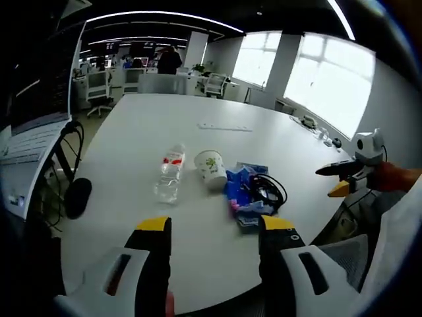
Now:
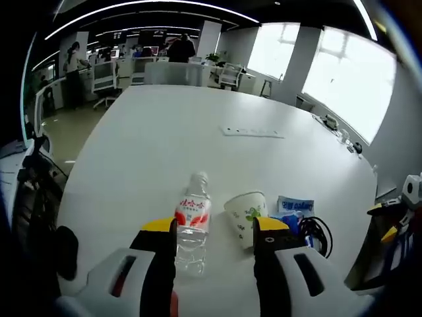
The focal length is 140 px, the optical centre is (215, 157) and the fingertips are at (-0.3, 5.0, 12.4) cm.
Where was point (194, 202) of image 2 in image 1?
[174, 154]
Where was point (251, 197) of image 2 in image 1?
[210, 153]
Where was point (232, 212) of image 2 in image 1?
[199, 164]
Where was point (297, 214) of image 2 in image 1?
[248, 169]
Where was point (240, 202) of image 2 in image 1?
[203, 156]
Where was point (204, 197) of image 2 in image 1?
[181, 153]
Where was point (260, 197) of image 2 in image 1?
[215, 154]
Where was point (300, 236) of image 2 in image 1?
[252, 187]
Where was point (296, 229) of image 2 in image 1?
[248, 181]
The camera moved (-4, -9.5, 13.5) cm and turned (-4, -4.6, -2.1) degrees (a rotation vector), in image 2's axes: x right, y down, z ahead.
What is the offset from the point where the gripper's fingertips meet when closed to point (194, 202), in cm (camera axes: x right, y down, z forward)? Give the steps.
Same point in image 1: (174, 154)
Lens distortion: small
Without the rotation = (174, 154) rotated by (4, 4.6, 2.1) degrees = (186, 143)
Shift in y = 143 − 202 = -59 px
Pixels from centre = 143 − 157 = -14 px
Depth = (focal length × move down − pixels from centre × move ahead) / shift = (140 × (-9.5) − (-14) × 13.5) / (-59) = (-1330 − (-189)) / (-59) = -1141 / (-59) = 19.3 cm
Right of the camera ≈ -2.9 cm
Down from the camera ≈ 6.5 cm
Offset = (right, down, depth) − fingertips = (-2.9, 6.5, 19.3) − (-0.3, 5.0, 12.4) = (-2.6, 1.5, 6.9) cm
Between the fingers? no
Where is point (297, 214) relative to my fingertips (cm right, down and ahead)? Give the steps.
Same point in image 1: (248, 169)
Lens distortion: too large to triangulate
Depth ≈ 20.9 cm
Right of the camera ≈ 15.0 cm
Down from the camera ≈ 10.4 cm
Offset = (right, down, depth) − fingertips = (15.0, 10.4, 20.9) − (-0.3, 5.0, 12.4) = (15.3, 5.4, 8.5) cm
Between the fingers? no
